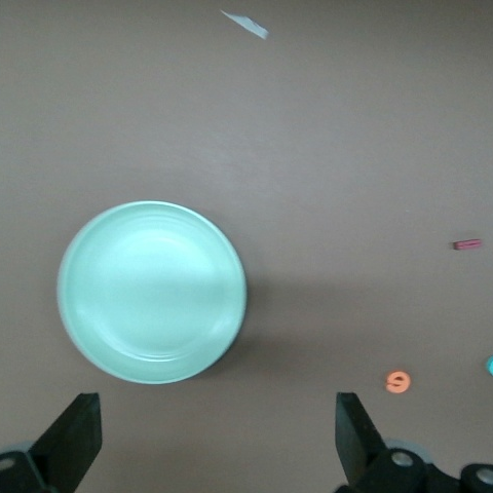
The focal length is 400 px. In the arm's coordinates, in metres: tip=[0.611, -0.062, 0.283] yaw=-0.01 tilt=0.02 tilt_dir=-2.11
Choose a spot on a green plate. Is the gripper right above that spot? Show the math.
Green plate: pixel (151, 292)
Spot straight below the gripper: (237, 283)
Error right in the picture ≈ -0.096 m
Error up in the picture ≈ -0.011 m
Picture right, in the arm's axes = (cos(yaw), sin(yaw)) = (cos(-0.01), sin(-0.01)) = (1.000, -0.010)
Picture up, in the arm's axes = (-sin(yaw), cos(yaw)) = (0.010, 1.000)
Move = error right × picture right + error up × picture up = -0.096 × (1.000, -0.010) + (-0.011) × (0.010, 1.000) = (-0.096, -0.010) m
Goal = tip + move = (0.611, -0.062) + (-0.096, -0.010) = (0.515, -0.072) m
Distance to move = √((-0.096)² + (-0.010)²) = 0.097 m
Lined up (within 0.02 m)? 0.097 ≥ 0.02, so no
